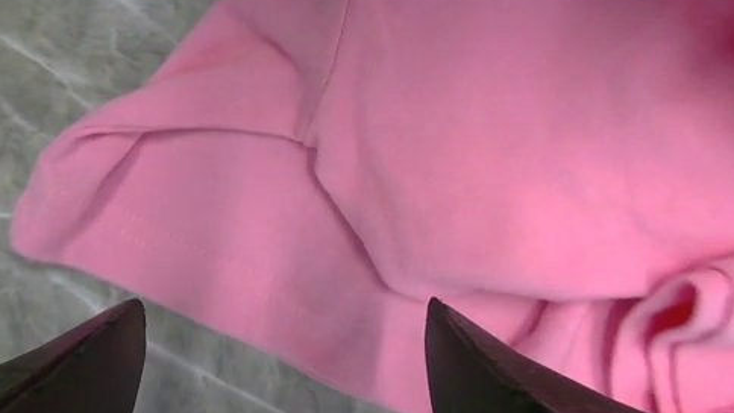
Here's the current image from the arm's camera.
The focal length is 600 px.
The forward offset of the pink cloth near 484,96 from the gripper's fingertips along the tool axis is 5.4 centimeters.
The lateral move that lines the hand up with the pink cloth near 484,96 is 5.5 centimeters right.
